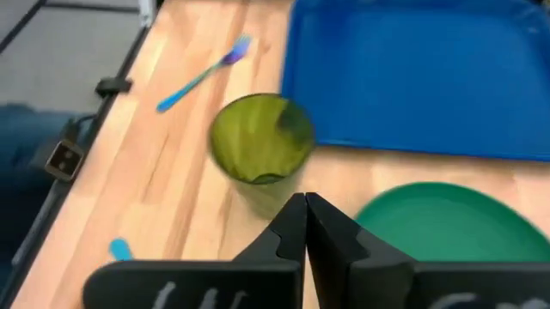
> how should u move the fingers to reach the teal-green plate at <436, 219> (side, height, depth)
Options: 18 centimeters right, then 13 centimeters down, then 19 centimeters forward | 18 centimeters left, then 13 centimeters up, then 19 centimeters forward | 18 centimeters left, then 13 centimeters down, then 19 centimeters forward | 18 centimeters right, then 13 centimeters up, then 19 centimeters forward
18 centimeters right, then 13 centimeters down, then 19 centimeters forward
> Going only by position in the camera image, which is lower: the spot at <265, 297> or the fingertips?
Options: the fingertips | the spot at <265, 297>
the spot at <265, 297>
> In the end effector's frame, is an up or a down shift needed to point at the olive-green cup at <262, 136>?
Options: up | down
down
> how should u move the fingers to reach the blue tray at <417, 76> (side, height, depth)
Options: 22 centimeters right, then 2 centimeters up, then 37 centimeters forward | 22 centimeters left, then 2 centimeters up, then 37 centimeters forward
22 centimeters right, then 2 centimeters up, then 37 centimeters forward
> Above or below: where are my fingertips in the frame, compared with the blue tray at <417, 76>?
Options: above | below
below
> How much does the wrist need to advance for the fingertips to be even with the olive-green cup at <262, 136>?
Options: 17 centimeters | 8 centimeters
17 centimeters
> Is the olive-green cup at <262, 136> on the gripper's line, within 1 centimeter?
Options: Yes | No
No
